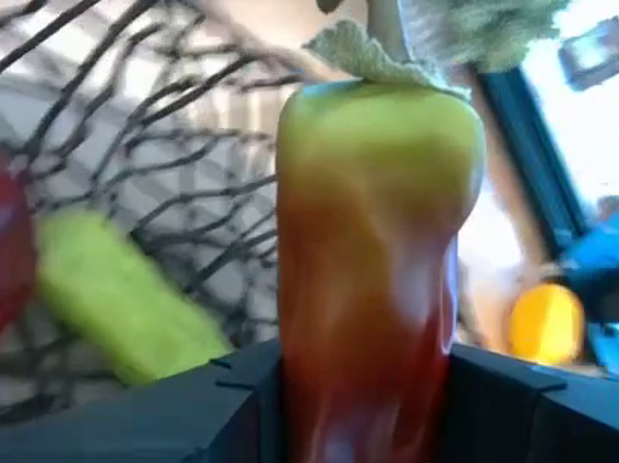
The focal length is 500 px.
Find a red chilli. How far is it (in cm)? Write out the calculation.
Pixel: (365, 335)
Endpoints: (279, 286), (447, 286)
Apparent span = 447 - 279 = 168 px
Real span ~ 2.8 cm
Distance = focal length * real span / apparent span = 500 * 2.8 / 168 = 8.3 cm
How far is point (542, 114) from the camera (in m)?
0.48
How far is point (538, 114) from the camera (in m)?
0.48
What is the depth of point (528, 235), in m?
0.47
